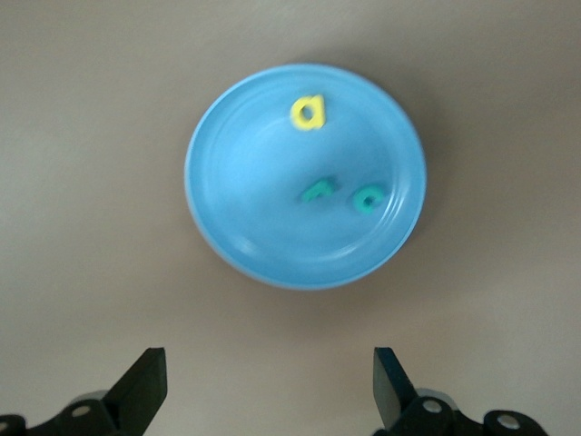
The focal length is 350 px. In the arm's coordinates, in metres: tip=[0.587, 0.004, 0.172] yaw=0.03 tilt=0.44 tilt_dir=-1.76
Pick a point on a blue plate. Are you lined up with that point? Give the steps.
Blue plate: pixel (305, 209)
Where the gripper would land: (300, 196)
Offset right in the picture ≈ 0.005 m
Offset up in the picture ≈ -0.012 m
Picture right, in the arm's axes = (cos(yaw), sin(yaw)) = (cos(0.03), sin(0.03)) = (1.000, 0.030)
Picture up, in the arm's axes = (-sin(yaw), cos(yaw)) = (-0.030, 1.000)
Move = offset right · picture right + offset up · picture up = 0.005 · (1.000, 0.030) + (-0.012) · (-0.030, 1.000) = (0.005, -0.012) m
Goal = tip + move = (0.587, 0.004) + (0.005, -0.012) = (0.592, -0.008) m
Length of the move = √(0.005² + (-0.012)²) = 0.013 m
Lined up (within 0.02 m)? 0.013 < 0.02, so yes
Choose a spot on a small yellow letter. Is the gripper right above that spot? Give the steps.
Small yellow letter: pixel (307, 111)
Where the gripper would land: (300, 196)
Offset right in the picture ≈ 0.006 m
Offset up in the picture ≈ 0.074 m
Picture right, in the arm's axes = (cos(yaw), sin(yaw)) = (cos(0.03), sin(0.03)) = (1.000, 0.030)
Picture up, in the arm's axes = (-sin(yaw), cos(yaw)) = (-0.030, 1.000)
Move = offset right · picture right + offset up · picture up = 0.006 · (1.000, 0.030) + 0.074 · (-0.030, 1.000) = (0.004, 0.074) m
Goal = tip + move = (0.587, 0.004) + (0.004, 0.074) = (0.591, 0.078) m
Length of the move = √(0.004² + 0.074²) = 0.074 m
Lined up (within 0.02 m)? 0.074 ≥ 0.02, so no
